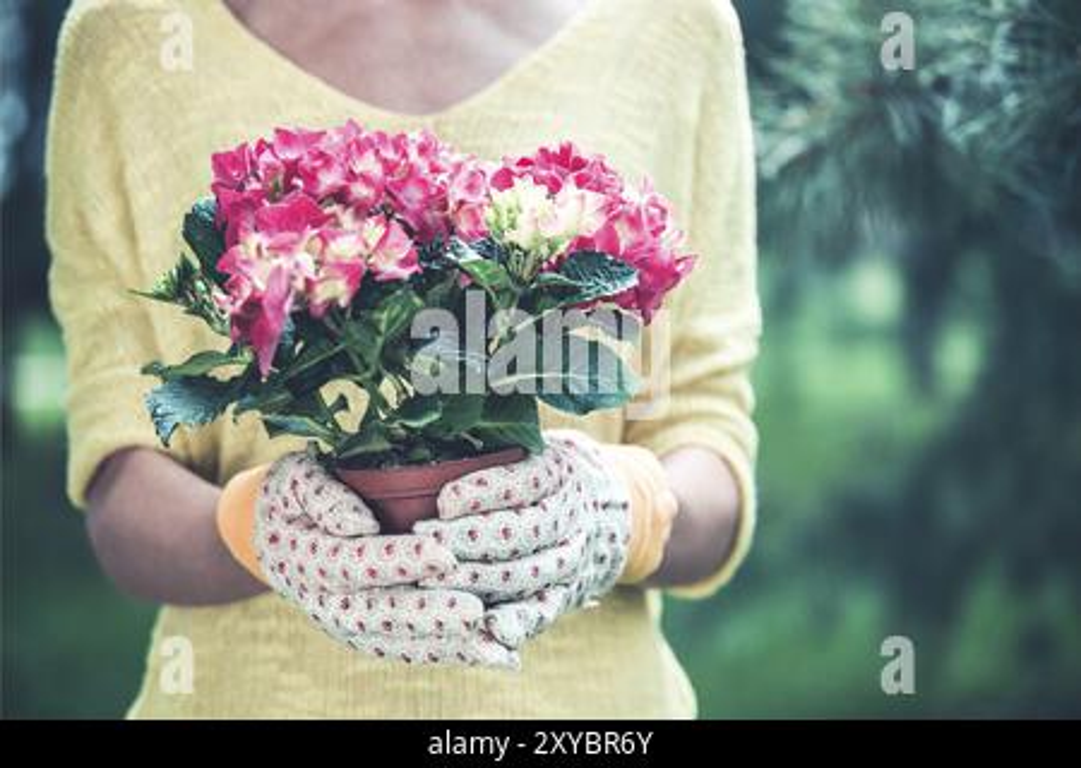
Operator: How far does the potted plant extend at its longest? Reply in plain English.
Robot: Looks like 1.0 feet.
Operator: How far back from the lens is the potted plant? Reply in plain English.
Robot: 5.4 feet.
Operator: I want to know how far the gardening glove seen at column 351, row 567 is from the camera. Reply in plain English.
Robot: Estimated at 5.6 feet.
